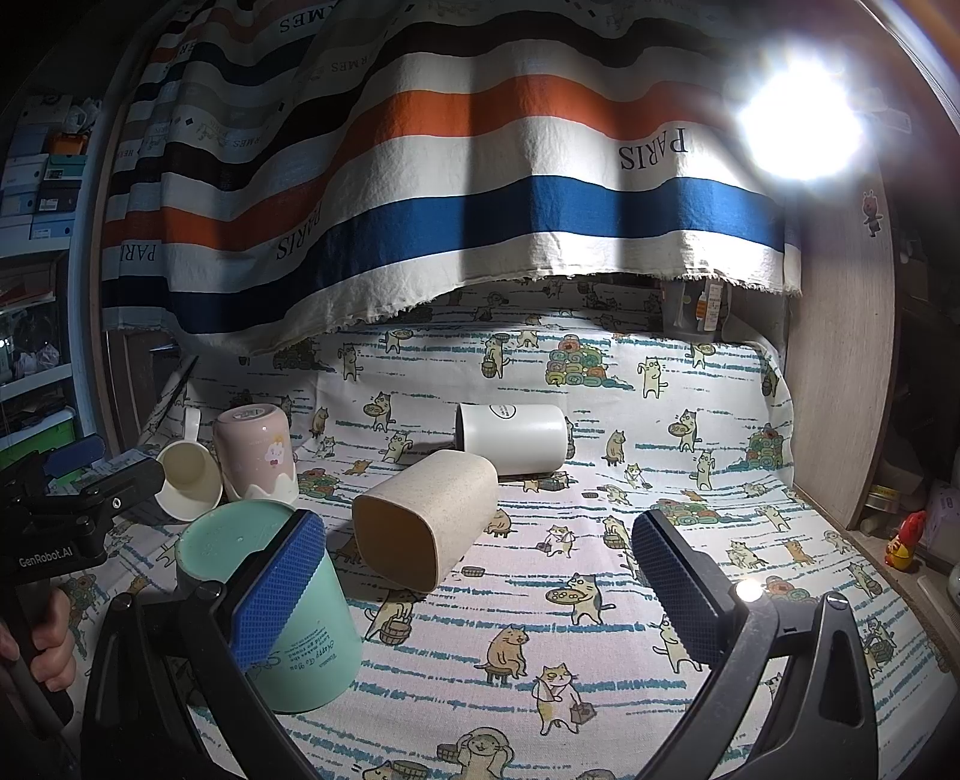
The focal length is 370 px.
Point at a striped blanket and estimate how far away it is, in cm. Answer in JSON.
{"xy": [315, 169], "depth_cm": 39.5}
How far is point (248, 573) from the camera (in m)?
0.074
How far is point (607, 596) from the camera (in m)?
0.216
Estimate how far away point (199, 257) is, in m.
0.403
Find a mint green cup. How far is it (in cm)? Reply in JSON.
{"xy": [311, 665], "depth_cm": 12.5}
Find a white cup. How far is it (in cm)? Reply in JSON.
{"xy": [525, 440], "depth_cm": 36.8}
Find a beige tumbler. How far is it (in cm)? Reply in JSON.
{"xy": [414, 524], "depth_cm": 20.8}
